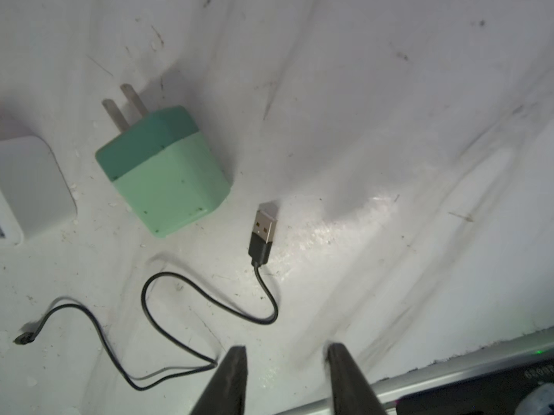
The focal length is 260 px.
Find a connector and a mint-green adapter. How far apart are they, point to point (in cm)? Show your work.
Connector: pixel (262, 236), depth ≈ 14.3 cm
Mint-green adapter: pixel (159, 164), depth ≈ 11.4 cm
Difference in the image plane ≈ 5.3 cm
Depth difference = 14.3 − 11.4 = 2.9 cm
Straight-line distance = √(difference in the image plane² + depth difference²) = √(5.3² + 2.9²) = 6.0 cm
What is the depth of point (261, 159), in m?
0.13
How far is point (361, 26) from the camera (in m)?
0.11
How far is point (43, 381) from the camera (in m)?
0.24
